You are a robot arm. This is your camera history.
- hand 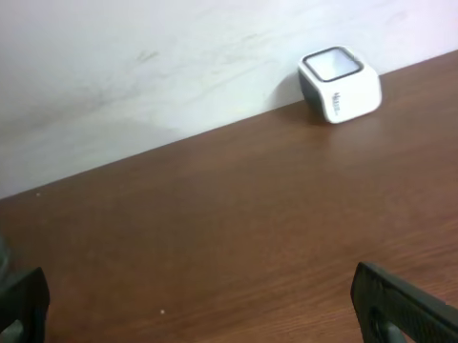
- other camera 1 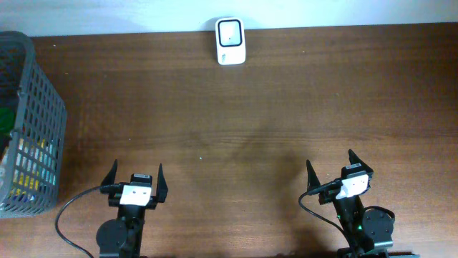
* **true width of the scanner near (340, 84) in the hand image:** 12 cm
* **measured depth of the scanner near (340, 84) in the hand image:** 47 cm
